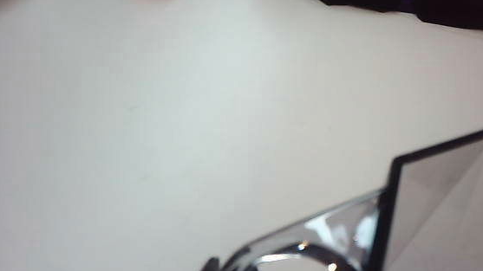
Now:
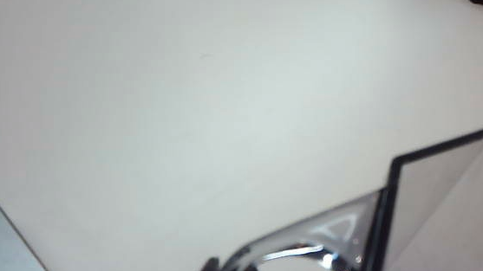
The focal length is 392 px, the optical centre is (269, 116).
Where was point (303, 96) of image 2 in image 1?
[225, 118]
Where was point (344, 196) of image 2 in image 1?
[281, 184]
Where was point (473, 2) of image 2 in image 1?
[328, 4]
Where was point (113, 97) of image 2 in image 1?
[67, 168]
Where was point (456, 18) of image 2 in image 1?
[319, 22]
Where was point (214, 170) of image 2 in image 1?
[177, 199]
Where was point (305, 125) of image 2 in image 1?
[235, 141]
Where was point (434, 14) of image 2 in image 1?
[303, 22]
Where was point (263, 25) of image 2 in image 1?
[171, 68]
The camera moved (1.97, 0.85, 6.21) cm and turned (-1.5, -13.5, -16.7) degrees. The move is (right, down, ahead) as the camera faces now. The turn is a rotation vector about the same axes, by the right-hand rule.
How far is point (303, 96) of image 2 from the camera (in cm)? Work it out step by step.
Same point in image 1: (225, 118)
Lens distortion: small
With the camera's turn undone = (225, 118) rotated by (1.5, 13.5, 16.7) degrees = (319, 109)
Shift in x = 319 − 303 = 16 px
Pixels from centre = 319 − 269 = 50 px
Depth = (focal length × move right − pixels from centre × move ahead) / shift = (392 × 1.97 − 50 × 6.21) / 16 = (772.24 − 310.5) / 16 = 461.74 / 16 = 28.9 cm
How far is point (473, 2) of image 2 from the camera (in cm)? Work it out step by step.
Same point in image 1: (328, 4)
Lens distortion: small
With the camera's turn undone = (328, 4) rotated by (1.5, 13.5, 16.7) degrees = (462, 22)
Shift in y = 22 − 2 = 20 px
Pixels from centre = 22 − 116 = -94 px
Depth = (focal length × move down − pixels from centre × move ahead) / shift = (392 × 0.85 − (-94) × 6.21) / 20 = (333.2 − (-583.74)) / 20 = 916.94 / 20 = 45.8 cm
